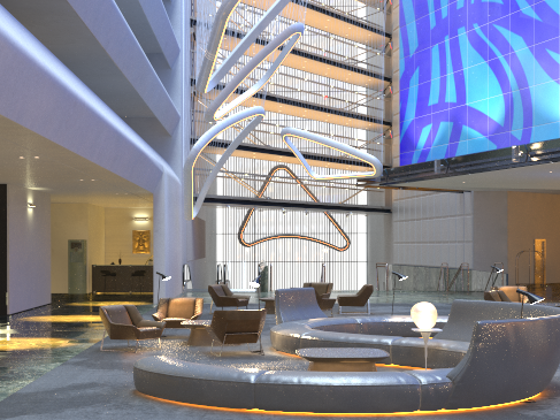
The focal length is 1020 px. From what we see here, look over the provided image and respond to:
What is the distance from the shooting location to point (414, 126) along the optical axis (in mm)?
40527

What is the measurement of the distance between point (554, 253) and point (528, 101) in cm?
1841

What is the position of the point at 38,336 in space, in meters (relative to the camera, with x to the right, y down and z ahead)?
(-4.82, 2.52, 20.07)

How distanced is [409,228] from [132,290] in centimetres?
2193

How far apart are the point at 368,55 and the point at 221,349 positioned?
43.0 meters

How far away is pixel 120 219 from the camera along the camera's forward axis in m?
43.2

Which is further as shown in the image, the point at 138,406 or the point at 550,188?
the point at 550,188

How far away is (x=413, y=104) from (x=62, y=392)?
98.9 feet

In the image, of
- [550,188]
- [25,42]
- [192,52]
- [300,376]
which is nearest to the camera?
[300,376]

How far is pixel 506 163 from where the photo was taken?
30973 mm

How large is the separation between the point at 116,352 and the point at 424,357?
17.6 feet

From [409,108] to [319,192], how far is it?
13.4 meters

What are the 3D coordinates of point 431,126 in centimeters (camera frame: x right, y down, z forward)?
(574, -317, 3911)

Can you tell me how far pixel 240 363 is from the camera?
610 inches

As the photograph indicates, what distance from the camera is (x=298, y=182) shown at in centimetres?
5188

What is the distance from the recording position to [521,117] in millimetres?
33207

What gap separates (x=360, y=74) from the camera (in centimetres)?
5789

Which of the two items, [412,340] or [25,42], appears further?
[412,340]

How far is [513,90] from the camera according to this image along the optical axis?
33.7 m

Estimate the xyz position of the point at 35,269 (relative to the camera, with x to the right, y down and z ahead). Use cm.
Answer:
(-715, 174, 2941)

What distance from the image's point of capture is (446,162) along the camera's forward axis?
114 ft

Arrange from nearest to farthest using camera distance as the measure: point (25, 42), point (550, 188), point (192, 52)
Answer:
point (25, 42) → point (550, 188) → point (192, 52)
